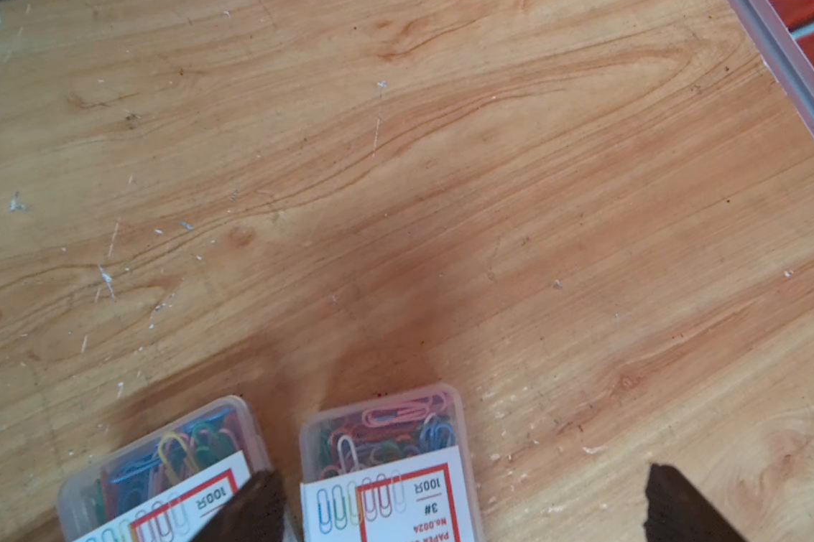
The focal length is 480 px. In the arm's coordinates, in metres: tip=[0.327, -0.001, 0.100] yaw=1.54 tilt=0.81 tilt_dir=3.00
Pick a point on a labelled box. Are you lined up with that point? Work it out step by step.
Labelled box: at (396, 517)
Spot straight below the gripper: (447, 462)
Offset right in the picture ≈ -0.016 m
Offset up in the picture ≈ -0.014 m
Picture right, in the arm's axes = (cos(yaw), sin(yaw)) = (cos(1.54), sin(1.54)) = (0.031, 1.000)
Picture up, in the arm's axes = (-sin(yaw), cos(yaw)) = (-1.000, 0.031)
Move = offset right × picture right + offset up × picture up = -0.016 × (0.031, 1.000) + (-0.014) × (-1.000, 0.031) = (0.014, -0.016) m
New position = tip + move = (0.327, -0.001) + (0.014, -0.016) = (0.341, -0.017) m
Distance to move = √(0.014² + (-0.016)²) = 0.021 m
Lined up (within 0.02 m)? 0.021 ≥ 0.02, so no
